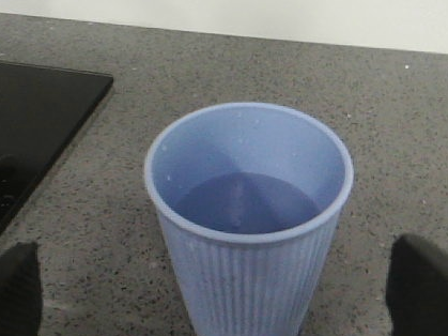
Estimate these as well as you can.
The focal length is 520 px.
Would moving the gripper 4.9 inches in its pointing direction leave it still before the light blue ribbed cup at 247,285?
Answer: No
To point directly at the light blue ribbed cup at 247,285, which way does the arm need to shift in the wrist camera view, upward or downward?
Answer: Down
The light blue ribbed cup at 247,285 is on the left or the right of the end effector?
Answer: Right
